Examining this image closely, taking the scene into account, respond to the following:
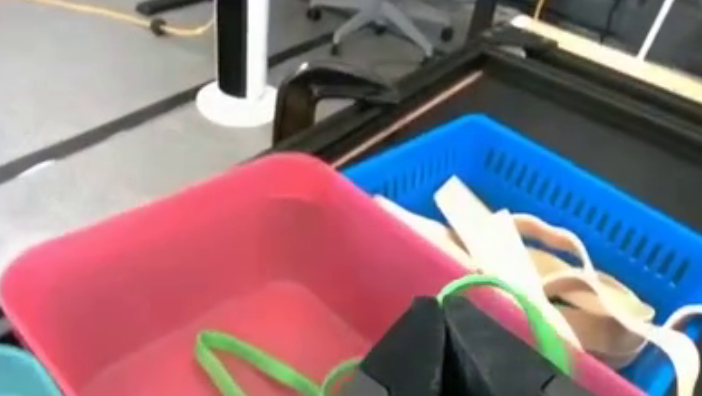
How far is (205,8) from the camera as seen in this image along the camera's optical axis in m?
2.628

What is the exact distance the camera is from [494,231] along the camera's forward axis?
268mm

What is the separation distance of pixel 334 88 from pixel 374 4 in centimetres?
238.9

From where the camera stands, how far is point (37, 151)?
167.2 cm

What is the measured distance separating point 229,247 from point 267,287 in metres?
0.033

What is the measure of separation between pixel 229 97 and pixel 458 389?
79.21 inches

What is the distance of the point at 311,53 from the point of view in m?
2.444

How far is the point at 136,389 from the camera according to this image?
227mm

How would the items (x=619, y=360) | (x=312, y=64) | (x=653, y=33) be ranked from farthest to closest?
(x=653, y=33) > (x=312, y=64) > (x=619, y=360)

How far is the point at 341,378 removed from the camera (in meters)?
0.239

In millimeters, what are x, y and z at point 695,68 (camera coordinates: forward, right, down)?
(2900, 1761, -663)

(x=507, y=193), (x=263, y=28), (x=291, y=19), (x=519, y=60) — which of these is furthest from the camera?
(x=291, y=19)

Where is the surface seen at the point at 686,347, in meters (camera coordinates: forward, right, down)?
(0.199, 0.119, 0.053)

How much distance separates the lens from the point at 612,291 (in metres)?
0.277

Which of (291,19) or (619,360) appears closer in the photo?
(619,360)

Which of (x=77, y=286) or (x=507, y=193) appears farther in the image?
(x=507, y=193)

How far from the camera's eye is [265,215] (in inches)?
10.11

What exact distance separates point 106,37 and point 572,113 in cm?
220.2

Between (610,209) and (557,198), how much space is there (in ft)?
0.090

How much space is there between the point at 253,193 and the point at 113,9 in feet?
8.401

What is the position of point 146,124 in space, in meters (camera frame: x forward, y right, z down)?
(1.847, -0.624, -0.223)

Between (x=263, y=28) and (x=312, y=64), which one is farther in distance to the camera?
(x=263, y=28)

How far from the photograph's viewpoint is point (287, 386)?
235 mm
